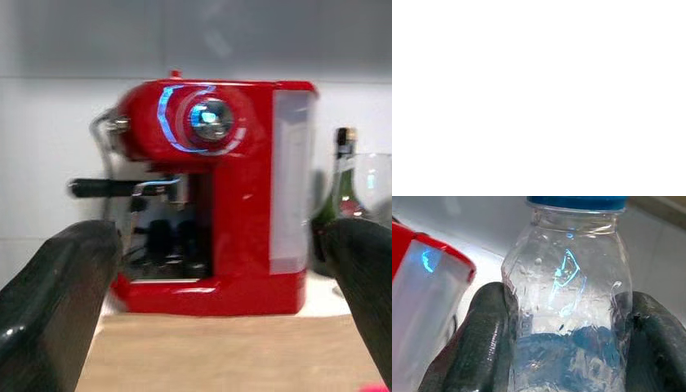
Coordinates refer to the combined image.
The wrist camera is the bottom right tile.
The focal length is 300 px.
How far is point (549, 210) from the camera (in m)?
0.082
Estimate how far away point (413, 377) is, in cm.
40.6
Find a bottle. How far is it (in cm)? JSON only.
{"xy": [567, 322], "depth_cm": 8.5}
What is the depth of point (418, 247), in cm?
39.1
